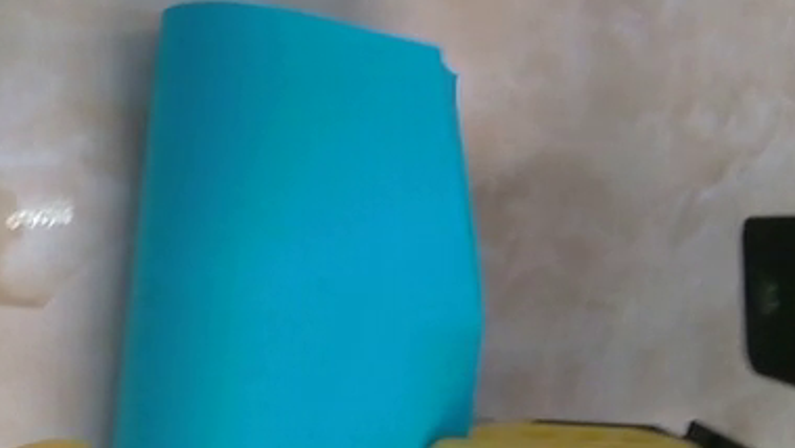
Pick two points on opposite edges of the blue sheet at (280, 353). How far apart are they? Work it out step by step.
Physical size ≈ 8.1 cm
Edge pixels: (126, 335), (473, 376)
Size in the image = √((473 − 126)² + (376 − 335)²) = 349 px
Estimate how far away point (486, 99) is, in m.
0.248
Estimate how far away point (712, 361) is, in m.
0.334
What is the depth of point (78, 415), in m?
0.173
